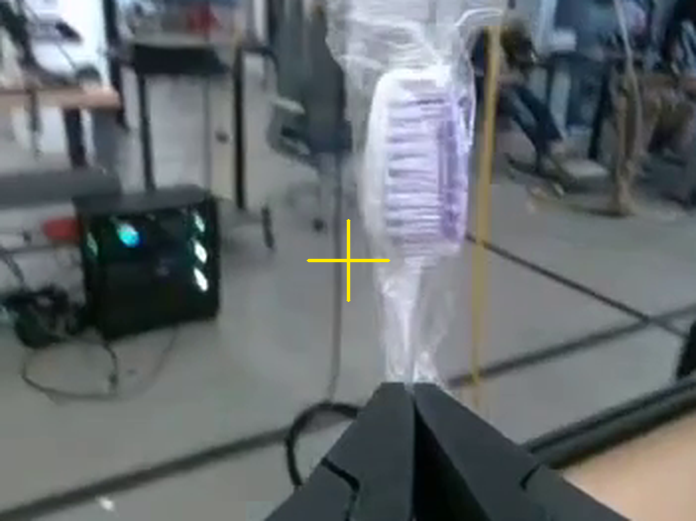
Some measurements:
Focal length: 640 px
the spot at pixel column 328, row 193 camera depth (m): 3.85
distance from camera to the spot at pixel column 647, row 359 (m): 2.33
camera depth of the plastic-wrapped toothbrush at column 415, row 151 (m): 0.11
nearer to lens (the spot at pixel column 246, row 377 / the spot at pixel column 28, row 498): spot at pixel column 28, row 498
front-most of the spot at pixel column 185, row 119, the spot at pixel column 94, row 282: spot at pixel column 94, row 282
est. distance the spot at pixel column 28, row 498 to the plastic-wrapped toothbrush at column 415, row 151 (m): 1.72
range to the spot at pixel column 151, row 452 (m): 1.70
